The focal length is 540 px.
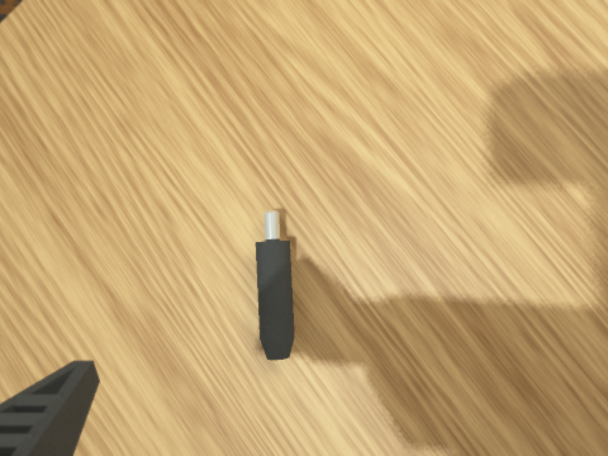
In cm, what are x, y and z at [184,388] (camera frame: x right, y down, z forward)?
(-4.5, 6.1, 20.9)

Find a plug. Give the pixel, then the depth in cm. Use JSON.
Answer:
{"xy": [275, 290], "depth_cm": 18.8}

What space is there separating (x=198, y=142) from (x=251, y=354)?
0.272ft

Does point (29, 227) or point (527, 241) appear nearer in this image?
point (527, 241)

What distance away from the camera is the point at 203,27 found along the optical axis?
21.3cm

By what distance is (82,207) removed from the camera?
22.6cm

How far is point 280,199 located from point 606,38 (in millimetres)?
123

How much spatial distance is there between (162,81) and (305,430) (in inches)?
5.65

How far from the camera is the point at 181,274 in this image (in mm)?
212

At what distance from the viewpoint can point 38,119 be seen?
0.234 m

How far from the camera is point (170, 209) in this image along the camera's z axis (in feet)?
0.703

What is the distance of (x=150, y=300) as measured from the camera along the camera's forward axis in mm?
215

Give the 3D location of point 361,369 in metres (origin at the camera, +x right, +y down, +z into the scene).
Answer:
(0.020, 0.050, 0.189)

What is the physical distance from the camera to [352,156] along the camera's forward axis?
194 millimetres

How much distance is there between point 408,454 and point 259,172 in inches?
4.46

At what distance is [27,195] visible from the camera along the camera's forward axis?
0.767 feet

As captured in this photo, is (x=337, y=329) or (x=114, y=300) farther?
(x=114, y=300)
